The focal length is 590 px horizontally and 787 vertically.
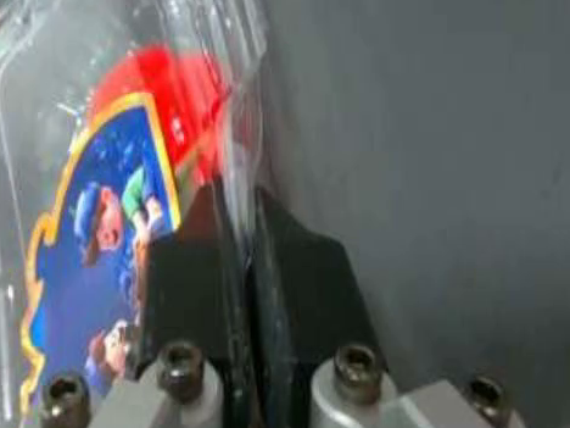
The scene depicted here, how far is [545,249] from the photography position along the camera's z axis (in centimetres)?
11.0

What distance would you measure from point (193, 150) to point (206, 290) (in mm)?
55

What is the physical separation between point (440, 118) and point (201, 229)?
0.170 feet

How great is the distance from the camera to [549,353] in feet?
0.350

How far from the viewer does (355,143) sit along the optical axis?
140mm

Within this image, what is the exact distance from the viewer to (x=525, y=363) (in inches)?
4.29

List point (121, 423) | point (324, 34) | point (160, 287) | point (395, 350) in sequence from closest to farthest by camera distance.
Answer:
point (121, 423), point (160, 287), point (395, 350), point (324, 34)

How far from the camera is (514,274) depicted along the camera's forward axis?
0.113 m

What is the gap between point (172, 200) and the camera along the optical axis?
14.8cm

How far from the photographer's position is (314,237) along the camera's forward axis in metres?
0.117

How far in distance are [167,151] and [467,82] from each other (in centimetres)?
7.4

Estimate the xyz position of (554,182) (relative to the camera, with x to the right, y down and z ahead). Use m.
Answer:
(0.046, -0.004, 0.112)

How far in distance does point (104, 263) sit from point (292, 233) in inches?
2.70

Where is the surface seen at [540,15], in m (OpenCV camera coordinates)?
(0.047, -0.028, 0.119)

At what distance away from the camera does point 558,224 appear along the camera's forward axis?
110 millimetres

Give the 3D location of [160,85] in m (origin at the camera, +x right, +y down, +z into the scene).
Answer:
(-0.036, -0.027, 0.165)

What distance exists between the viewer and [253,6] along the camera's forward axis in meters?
0.166

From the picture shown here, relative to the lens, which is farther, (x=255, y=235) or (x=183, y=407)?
(x=255, y=235)

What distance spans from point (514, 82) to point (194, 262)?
0.066 m

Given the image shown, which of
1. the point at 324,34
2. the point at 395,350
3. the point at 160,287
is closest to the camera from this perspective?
the point at 160,287

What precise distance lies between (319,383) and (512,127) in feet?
0.181

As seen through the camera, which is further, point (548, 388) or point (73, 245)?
point (73, 245)

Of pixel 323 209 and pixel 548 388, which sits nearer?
pixel 548 388
